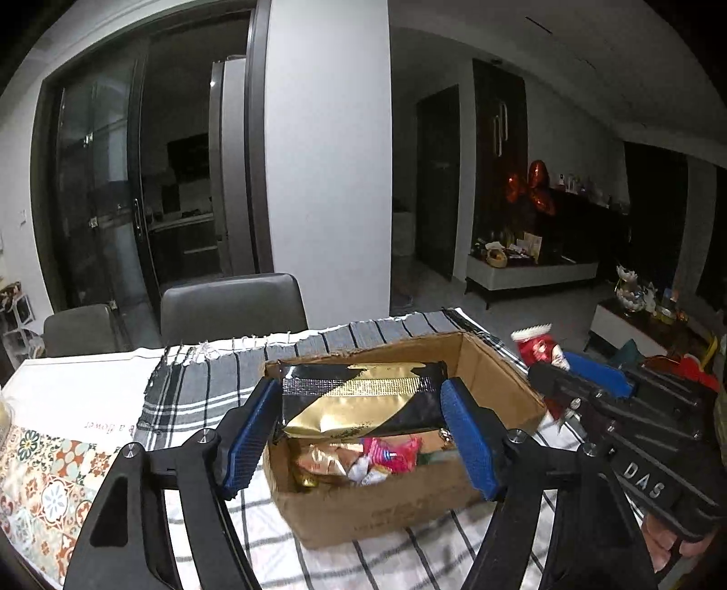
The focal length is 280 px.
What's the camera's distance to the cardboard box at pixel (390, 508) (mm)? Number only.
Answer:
178
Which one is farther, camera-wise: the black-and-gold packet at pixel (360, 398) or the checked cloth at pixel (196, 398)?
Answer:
checked cloth
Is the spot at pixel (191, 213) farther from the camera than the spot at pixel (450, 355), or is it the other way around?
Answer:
spot at pixel (191, 213)
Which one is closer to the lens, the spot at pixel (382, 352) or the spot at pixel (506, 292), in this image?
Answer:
spot at pixel (382, 352)
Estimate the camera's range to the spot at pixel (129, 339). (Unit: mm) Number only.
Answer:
1302
